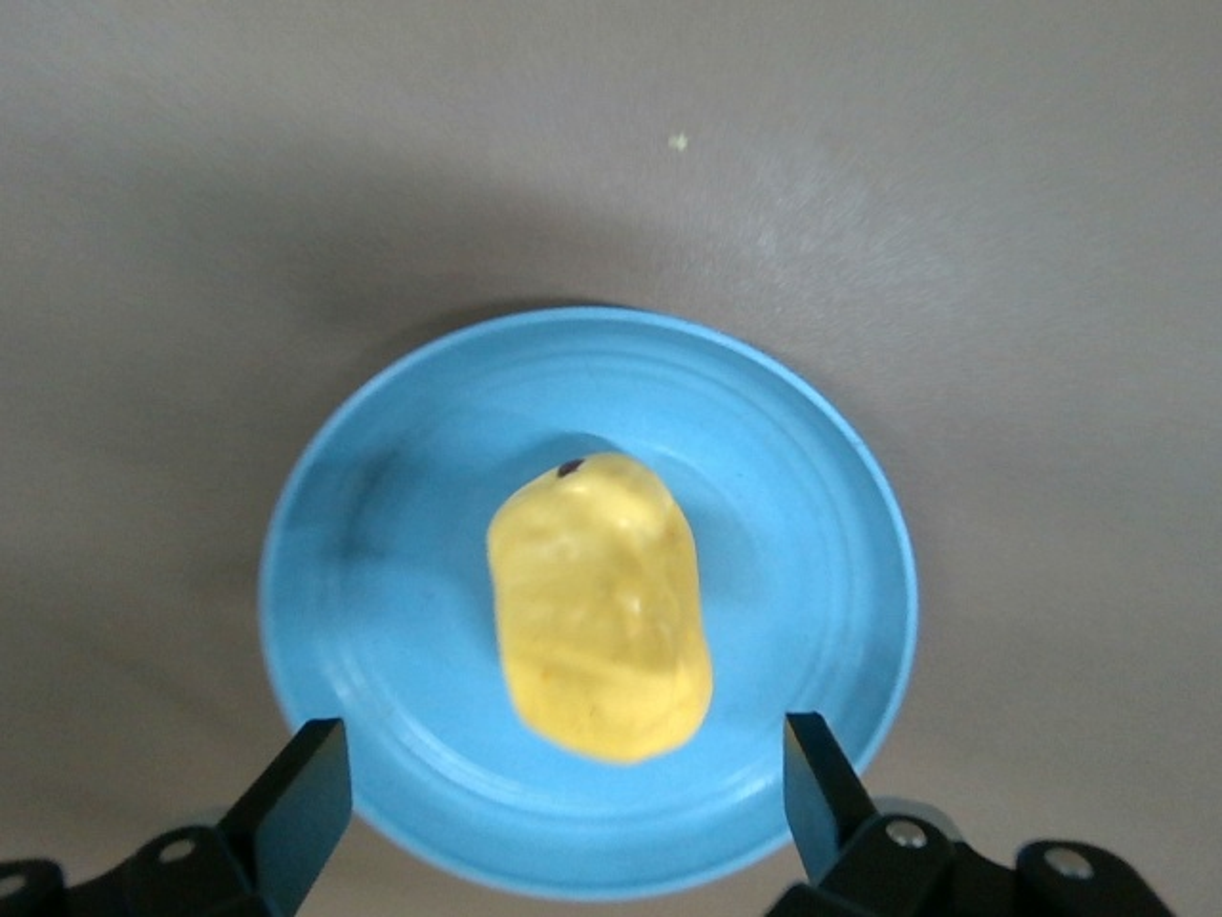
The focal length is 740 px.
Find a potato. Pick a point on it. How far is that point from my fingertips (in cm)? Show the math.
Where the fingertips would meet: at (567, 730), depth ≈ 16.4 cm
Potato: at (600, 604), depth ≈ 19.2 cm
Forward = object depth - fingertip depth = 19.2 - 16.4 = 2.8 cm
Right of the fingertips ≈ 0.7 cm
Down from the fingertips ≈ -2.3 cm
Total distance = √(forward² + right² + down²) = √(2.8² + 0.7² + (-2.3)²) = 3.7 cm
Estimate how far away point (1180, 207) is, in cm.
20.8
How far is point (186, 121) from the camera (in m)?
0.20
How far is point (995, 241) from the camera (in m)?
0.21
